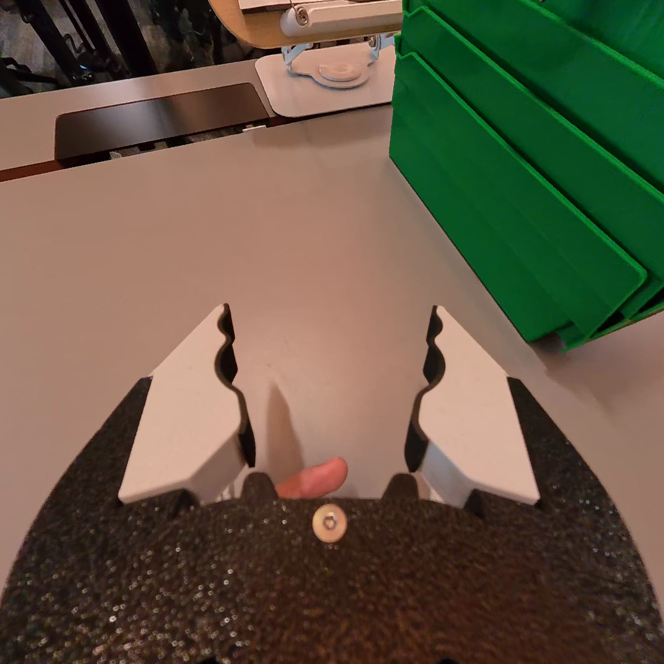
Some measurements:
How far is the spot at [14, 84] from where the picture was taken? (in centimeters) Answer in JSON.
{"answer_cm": 130.2}
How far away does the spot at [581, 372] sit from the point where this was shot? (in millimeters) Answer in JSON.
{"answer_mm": 222}
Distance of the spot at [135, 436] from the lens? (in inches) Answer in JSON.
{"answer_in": 2.7}
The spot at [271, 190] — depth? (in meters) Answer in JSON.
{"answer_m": 0.308}
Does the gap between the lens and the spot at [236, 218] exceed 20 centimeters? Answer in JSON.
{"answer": true}
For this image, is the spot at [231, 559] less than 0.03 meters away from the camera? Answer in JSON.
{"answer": false}
